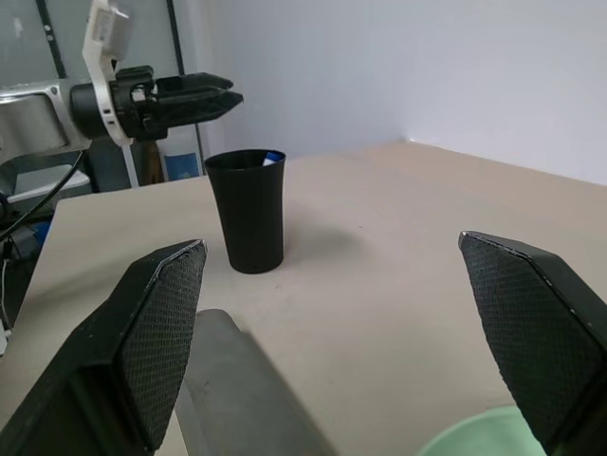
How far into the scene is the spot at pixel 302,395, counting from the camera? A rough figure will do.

The camera is 0.25 metres from the spot at pixel 302,395.

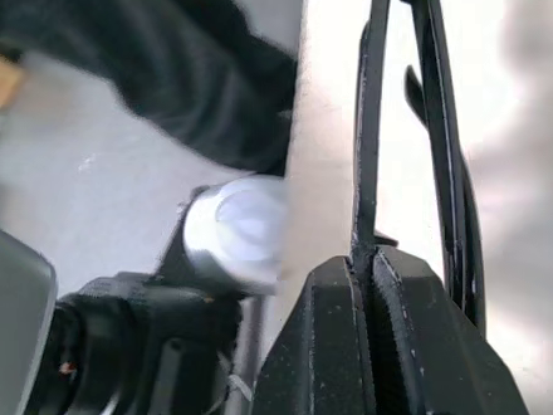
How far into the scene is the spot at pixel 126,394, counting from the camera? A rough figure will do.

The camera is 0.24 metres from the spot at pixel 126,394.

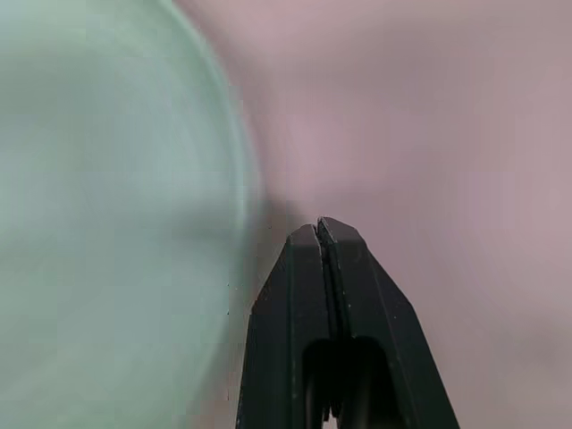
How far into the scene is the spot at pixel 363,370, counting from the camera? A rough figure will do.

The camera is 0.06 metres from the spot at pixel 363,370.

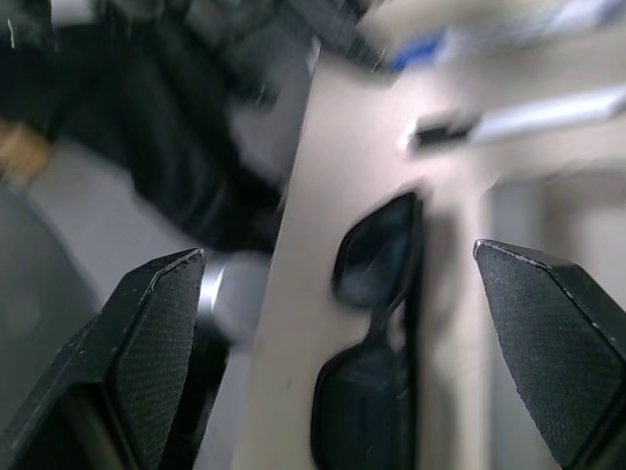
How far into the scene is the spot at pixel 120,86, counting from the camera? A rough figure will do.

The camera is 0.81 metres from the spot at pixel 120,86.

